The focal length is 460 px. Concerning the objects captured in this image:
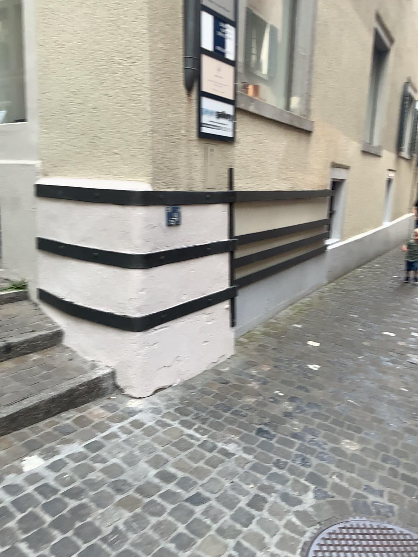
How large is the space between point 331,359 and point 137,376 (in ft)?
5.62

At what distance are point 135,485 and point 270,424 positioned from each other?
0.90m

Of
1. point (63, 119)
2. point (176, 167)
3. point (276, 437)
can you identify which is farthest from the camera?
point (63, 119)

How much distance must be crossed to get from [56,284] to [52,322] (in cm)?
24

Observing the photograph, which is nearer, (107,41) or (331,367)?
(107,41)

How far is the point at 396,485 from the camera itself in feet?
7.35

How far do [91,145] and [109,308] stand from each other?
1.01 metres

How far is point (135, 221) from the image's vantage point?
2.55m

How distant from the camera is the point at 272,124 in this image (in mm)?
4201

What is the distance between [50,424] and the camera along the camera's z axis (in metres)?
2.33

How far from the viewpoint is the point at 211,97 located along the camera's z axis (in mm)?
2977

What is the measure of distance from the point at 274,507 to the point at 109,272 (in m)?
1.48

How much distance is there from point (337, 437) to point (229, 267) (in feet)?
4.53

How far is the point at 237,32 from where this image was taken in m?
3.18

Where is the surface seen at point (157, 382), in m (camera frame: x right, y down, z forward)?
(-0.32, 0.63, 2.82)

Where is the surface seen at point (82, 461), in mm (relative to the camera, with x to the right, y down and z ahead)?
(-570, 827, 2098)

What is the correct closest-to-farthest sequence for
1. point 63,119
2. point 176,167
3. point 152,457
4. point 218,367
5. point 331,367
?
point 152,457 < point 176,167 < point 63,119 < point 218,367 < point 331,367

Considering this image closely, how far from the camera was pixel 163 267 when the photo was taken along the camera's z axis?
108 inches

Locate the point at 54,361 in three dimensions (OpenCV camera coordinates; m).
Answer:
(-0.91, 0.49, 2.74)

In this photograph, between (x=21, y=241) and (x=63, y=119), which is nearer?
(x=63, y=119)

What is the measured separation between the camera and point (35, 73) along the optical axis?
3053mm

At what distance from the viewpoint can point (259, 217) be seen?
421 cm

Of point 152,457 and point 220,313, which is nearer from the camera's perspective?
point 152,457
